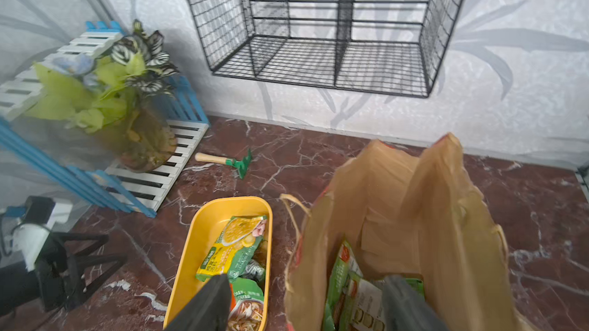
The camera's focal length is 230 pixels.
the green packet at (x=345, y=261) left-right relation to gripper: Right.
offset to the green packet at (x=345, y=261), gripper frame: Right: 0.058 m, down: 0.201 m and forward: 0.177 m.
